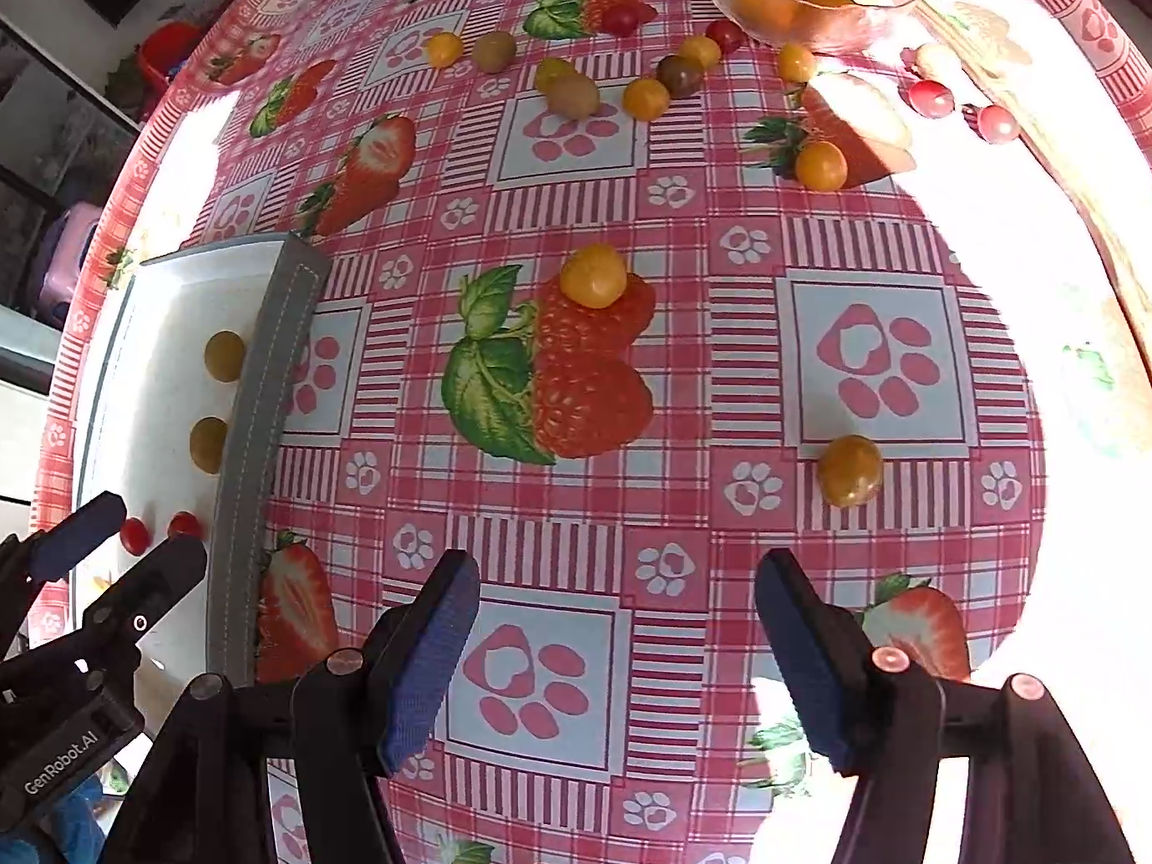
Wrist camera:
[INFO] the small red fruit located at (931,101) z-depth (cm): 17.2
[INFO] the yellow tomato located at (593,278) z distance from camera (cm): 17.5
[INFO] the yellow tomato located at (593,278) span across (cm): 2.4
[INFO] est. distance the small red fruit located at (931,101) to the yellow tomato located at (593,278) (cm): 18.8
